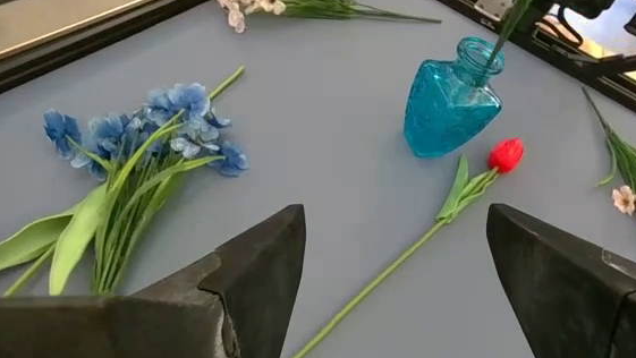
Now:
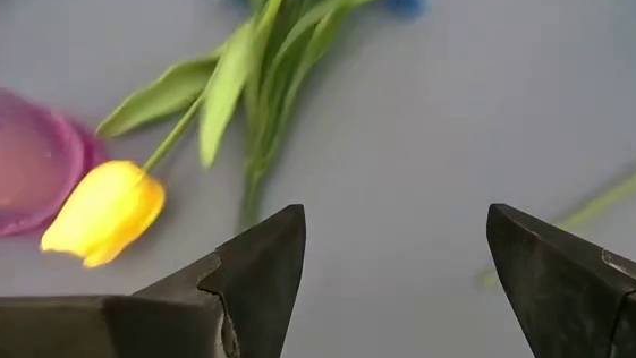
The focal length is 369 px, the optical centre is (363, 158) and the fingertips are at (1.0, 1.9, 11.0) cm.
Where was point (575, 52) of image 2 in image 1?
[346, 191]
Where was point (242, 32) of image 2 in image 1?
[96, 191]
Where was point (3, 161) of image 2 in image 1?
out of view
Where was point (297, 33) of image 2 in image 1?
[143, 191]
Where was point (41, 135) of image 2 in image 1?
out of view
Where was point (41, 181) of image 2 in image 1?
out of view
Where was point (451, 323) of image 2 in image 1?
out of view
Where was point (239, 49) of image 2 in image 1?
[93, 203]
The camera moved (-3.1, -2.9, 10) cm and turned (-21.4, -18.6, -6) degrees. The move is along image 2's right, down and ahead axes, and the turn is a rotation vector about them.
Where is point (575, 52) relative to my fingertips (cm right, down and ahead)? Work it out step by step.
In image 1: (346, 191)
Lens distortion: small
With the camera's turn undone = (346, 191) rotated by (21.4, 18.6, 6) degrees = (476, 52)
Parallax in x = 476 - 575 = -99 px
Pixels from centre = 476 - 363 = 113 px
Depth = (focal length × move right - pixels from centre × move ahead) / parallax = (369 × (-3.1) - 113 × 10) / (-99) = (-1143.9 - 1130) / (-99) = -2273.9 / (-99) = 23.0 cm
Right of the camera ≈ 13.4 cm
Down from the camera ≈ -6.7 cm
From the fingertips = (right, down, depth) - fingertips = (13.4, -6.7, 23.0) - (1.0, 1.9, 11.0) = (12.4, -8.6, 12.0) cm
Between the fingers? no
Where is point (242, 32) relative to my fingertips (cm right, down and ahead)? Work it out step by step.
In image 1: (96, 191)
Lens distortion: small
With the camera's turn undone = (96, 191) rotated by (21.4, 18.6, 6) degrees = (246, 35)
Parallax in x = 246 - 242 = 4 px, too small to triangulate
Depth by eye ≈ 19.7 cm
Right of the camera = (x - centre x) × depth / focal length = (242 - 363) × 19.7 / 369 = -6.5 cm
Down from the camera = (y - centre y) × depth / focal length = (32 - 158) × 19.7 / 369 = -6.7 cm
From the fingertips = (right, down, depth) - fingertips = (-6.5, -6.7, 19.7) - (1.0, 1.9, 11.0) = (-7.5, -8.6, 8.7) cm
Between the fingers? no
